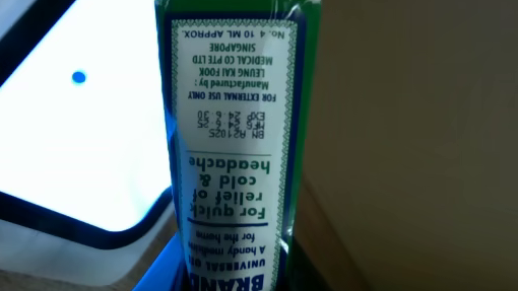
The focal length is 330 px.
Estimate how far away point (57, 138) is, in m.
0.09
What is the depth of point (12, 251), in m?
0.09
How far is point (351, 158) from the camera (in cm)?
31.4
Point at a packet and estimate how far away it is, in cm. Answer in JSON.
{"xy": [238, 39], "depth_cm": 5.8}
